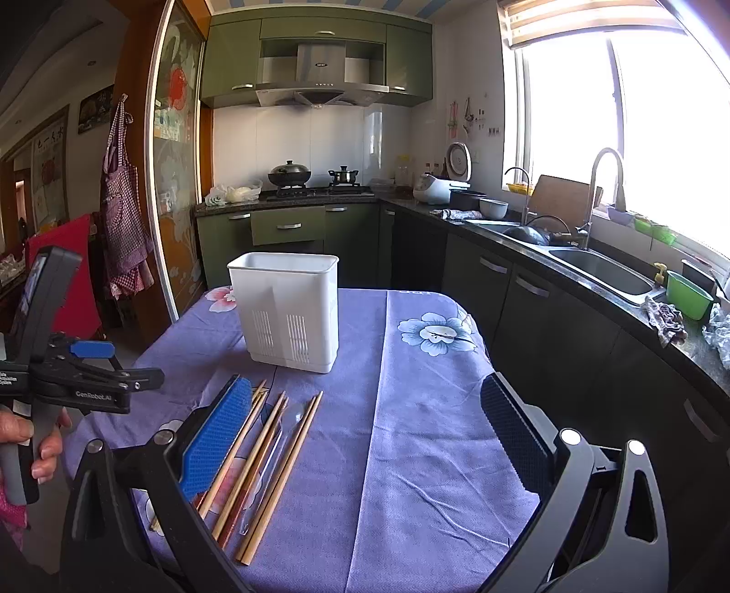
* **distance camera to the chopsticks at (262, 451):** 0.9 feet
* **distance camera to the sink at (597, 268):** 2.6 feet
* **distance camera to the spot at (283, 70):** 5.5 feet
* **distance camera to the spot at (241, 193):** 5.9 feet
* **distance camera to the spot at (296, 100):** 5.8 feet
